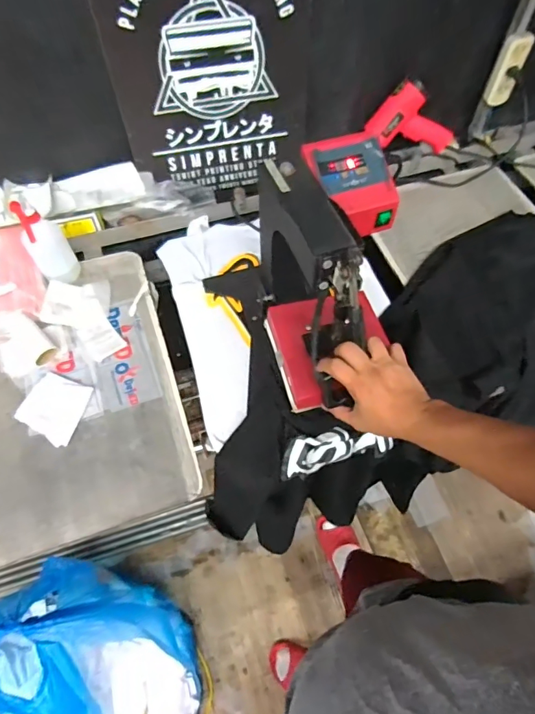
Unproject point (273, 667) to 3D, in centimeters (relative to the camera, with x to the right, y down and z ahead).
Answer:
(1.8, 88.4, 122.5)

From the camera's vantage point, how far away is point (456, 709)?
236mm

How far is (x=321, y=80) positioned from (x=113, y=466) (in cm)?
88.5

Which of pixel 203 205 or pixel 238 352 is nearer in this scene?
pixel 238 352

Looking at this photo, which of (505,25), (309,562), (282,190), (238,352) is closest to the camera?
(282,190)

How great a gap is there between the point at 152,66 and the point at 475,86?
750mm

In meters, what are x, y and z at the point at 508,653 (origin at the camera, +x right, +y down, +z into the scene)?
(0.136, 0.168, 0.241)

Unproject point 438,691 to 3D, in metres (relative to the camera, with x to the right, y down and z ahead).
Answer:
(0.103, 0.202, 0.257)

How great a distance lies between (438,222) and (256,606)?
46.97 inches

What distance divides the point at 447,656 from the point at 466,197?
1.06 meters

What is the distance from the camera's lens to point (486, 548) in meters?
1.37

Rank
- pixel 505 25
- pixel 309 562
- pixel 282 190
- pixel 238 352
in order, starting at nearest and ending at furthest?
pixel 282 190 < pixel 238 352 < pixel 505 25 < pixel 309 562

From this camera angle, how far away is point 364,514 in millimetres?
1468

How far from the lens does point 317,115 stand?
1000 mm

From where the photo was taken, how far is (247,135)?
97.9cm

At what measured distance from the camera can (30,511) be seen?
68.2 centimetres

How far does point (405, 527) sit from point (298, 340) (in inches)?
41.61

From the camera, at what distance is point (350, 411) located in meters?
0.57

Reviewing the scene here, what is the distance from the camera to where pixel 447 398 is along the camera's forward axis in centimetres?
68.7

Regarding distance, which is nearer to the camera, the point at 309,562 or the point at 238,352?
the point at 238,352

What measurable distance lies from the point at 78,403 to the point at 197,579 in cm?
82.9

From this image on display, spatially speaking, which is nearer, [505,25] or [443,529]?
[505,25]

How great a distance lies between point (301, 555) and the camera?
4.528 feet
